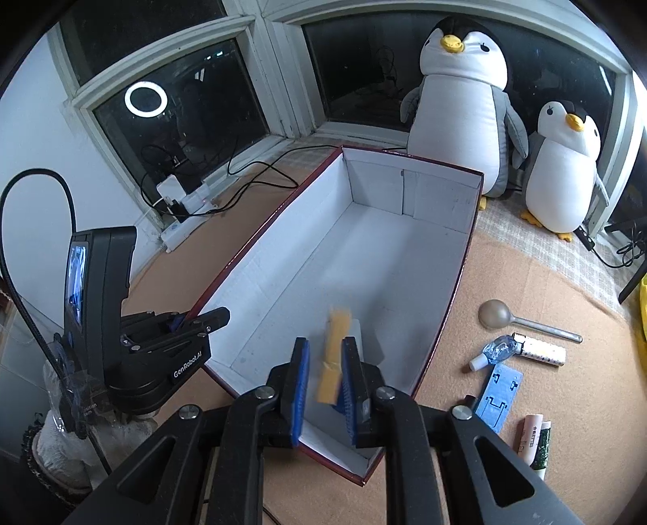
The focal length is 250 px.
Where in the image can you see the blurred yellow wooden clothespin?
(333, 359)

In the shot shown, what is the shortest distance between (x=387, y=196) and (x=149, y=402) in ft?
1.179

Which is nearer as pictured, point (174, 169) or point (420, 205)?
point (420, 205)

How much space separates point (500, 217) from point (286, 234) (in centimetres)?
33.0

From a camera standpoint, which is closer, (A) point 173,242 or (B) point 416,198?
(B) point 416,198

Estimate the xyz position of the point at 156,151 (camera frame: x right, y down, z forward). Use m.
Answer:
(-0.323, -0.249, 0.350)

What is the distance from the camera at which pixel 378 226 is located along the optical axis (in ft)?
1.142

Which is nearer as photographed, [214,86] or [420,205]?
[420,205]

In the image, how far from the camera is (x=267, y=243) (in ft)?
0.841

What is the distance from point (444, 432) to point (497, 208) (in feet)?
1.307

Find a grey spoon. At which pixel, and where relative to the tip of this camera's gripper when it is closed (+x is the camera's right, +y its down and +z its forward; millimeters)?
(521, 318), offset (230, 8, 94)

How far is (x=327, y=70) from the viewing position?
444 mm

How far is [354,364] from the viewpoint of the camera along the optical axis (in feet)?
0.314

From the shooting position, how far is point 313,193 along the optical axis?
293 mm

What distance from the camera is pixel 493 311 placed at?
237mm

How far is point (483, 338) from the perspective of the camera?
9.08 inches

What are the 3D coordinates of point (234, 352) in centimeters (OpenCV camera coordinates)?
(-10.5, 8.4, 27.1)

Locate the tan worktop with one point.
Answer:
[545,282]

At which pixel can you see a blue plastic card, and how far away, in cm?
(499, 394), 18.7 cm

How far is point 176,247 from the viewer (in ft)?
1.423

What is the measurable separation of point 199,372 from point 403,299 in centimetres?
26.8
